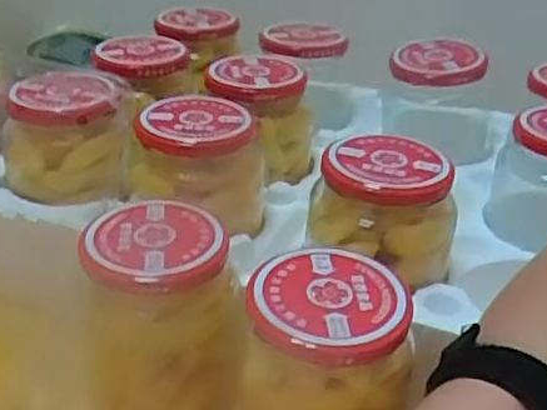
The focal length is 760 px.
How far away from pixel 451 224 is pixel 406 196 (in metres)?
0.048

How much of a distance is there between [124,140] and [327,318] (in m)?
0.208

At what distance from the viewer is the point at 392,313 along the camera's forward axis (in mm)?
321

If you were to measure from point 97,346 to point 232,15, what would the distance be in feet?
1.190

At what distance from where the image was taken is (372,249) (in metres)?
0.409

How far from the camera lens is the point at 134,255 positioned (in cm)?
35.3

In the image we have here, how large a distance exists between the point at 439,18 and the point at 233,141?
0.862 feet

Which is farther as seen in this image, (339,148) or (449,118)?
(449,118)

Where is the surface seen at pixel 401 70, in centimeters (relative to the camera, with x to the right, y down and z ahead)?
(9.4, -9.9, 56.4)

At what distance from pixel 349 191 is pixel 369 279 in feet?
0.231

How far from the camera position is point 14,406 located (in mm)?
413

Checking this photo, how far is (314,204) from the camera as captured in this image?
0.439 m

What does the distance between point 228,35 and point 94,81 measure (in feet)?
0.548

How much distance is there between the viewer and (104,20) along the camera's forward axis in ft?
2.464

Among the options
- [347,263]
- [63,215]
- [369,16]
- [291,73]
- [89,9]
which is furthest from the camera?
[89,9]

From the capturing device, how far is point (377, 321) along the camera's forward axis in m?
0.317

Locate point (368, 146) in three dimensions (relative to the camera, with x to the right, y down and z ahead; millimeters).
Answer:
(54, -33, 432)

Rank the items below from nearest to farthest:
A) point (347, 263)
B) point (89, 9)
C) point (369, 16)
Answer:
point (347, 263) → point (369, 16) → point (89, 9)

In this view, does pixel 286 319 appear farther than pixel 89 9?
No

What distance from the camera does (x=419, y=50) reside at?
0.572m

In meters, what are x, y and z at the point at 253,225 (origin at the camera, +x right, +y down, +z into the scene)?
(-0.012, 0.013, 0.467)

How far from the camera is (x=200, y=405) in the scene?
0.383 meters
